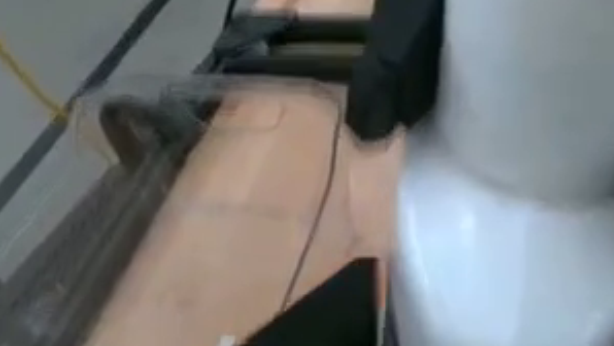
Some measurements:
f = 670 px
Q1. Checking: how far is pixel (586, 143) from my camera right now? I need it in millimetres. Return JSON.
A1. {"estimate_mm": 59}

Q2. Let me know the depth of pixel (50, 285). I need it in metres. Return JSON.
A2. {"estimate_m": 0.449}

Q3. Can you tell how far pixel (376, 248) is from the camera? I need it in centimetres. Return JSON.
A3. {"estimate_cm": 42.7}

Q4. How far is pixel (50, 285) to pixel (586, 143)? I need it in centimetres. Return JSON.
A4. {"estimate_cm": 43.7}

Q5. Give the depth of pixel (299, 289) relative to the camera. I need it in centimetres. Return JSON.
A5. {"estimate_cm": 42.1}

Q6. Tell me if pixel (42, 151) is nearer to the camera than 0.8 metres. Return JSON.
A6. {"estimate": false}

